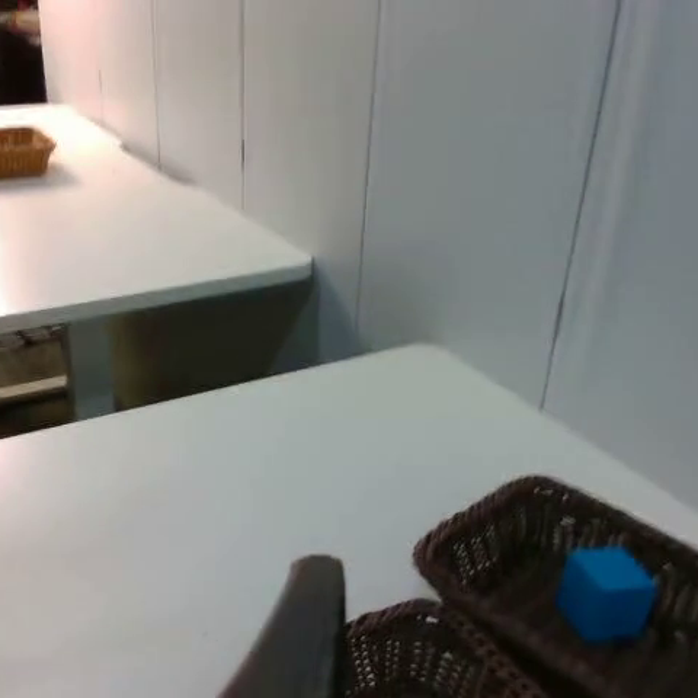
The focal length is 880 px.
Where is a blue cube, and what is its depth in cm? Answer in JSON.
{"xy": [608, 592], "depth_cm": 66.7}
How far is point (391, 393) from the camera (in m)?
1.06
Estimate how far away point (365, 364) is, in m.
1.12
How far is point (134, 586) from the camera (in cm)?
73.9
